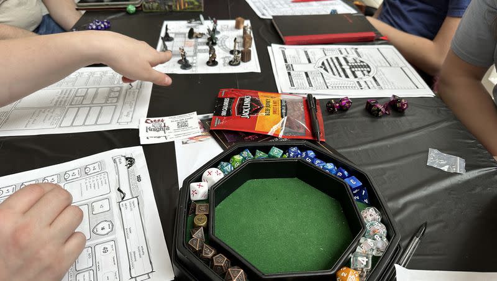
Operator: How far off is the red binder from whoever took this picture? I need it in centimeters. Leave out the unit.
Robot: 76.1
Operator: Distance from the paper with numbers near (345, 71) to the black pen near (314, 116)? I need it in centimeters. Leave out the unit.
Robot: 18.1
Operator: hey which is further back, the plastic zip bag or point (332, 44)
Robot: point (332, 44)
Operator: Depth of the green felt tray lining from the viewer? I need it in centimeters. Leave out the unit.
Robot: 38.0
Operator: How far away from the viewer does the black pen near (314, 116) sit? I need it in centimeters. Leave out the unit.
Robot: 52.1
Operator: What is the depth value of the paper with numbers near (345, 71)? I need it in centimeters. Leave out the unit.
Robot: 65.1
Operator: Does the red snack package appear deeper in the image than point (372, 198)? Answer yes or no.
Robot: yes
